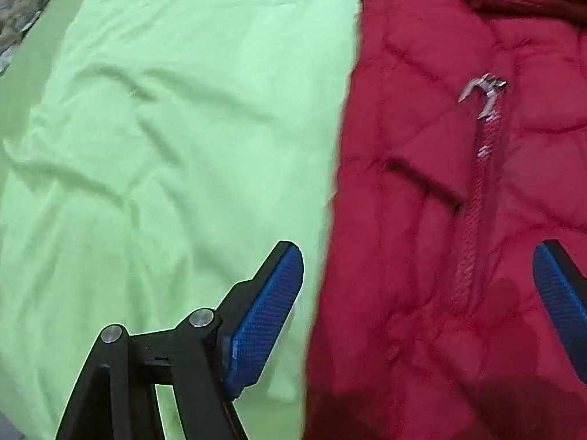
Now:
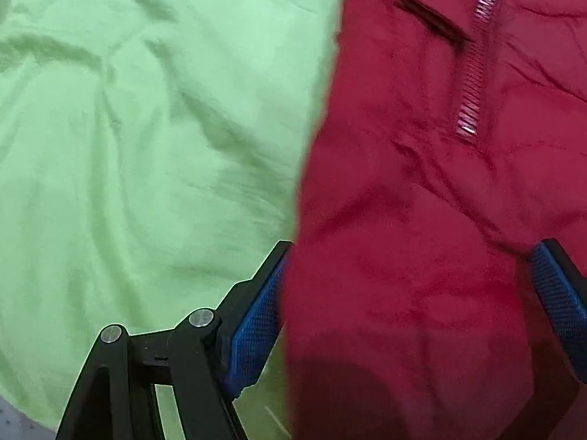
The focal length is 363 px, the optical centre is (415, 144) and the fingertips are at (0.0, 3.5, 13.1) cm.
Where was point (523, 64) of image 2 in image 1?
[524, 207]
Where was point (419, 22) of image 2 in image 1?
[412, 186]
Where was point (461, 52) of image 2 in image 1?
[458, 211]
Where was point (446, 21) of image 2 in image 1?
[439, 186]
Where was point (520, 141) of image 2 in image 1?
[515, 299]
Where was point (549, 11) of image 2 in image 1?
[558, 125]
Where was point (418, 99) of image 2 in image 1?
[408, 282]
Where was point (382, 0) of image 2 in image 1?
[372, 163]
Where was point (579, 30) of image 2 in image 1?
out of view
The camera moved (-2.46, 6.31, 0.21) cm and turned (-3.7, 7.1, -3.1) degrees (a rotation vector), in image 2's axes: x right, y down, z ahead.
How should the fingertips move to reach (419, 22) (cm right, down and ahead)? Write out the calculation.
Match in image 1: (412, 186)
Lens distortion: small
Without the rotation = (412, 186) rotated by (3.7, -7.1, 3.1) degrees = (365, 161)
Disparity in y = 161 - 22 = 139 px
Pixels from centre = 161 - 144 = 17 px
Depth = (focal length * move down - pixels from centre * move ahead) / disparity = (363 * 6.31 - 17 * 0.21) / 139 = (2290.53 - 3.57) / 139 = 2286.96 / 139 = 16.5 cm
Right of the camera: about 0.2 cm
Down from the camera: about -5.8 cm
From the fingertips = (right, down, depth) - fingertips = (0.2, -5.8, 16.5) - (0.0, 3.5, 13.1) = (0.2, -9.3, 3.4) cm
Would the fingertips close on that exact spot? no
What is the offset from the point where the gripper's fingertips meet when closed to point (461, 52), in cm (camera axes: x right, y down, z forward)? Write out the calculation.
Match in image 1: (458, 211)
Lens distortion: small
Without the rotation = (458, 211) rotated by (3.7, -7.1, 3.1) degrees = (410, 188)
Disparity in y = 188 - 52 = 136 px
Pixels from centre = 188 - 144 = 44 px
Depth = (focal length * move down - pixels from centre * move ahead) / disparity = (363 * 6.31 - 44 * 0.21) / 136 = (2290.53 - 9.24) / 136 = 2281.29 / 136 = 16.8 cm
Right of the camera: about 2.2 cm
Down from the camera: about -4.4 cm
From the fingertips = (right, down, depth) - fingertips = (2.2, -4.4, 16.8) - (0.0, 3.5, 13.1) = (2.2, -7.9, 3.7) cm
Would the fingertips close on that exact spot? no
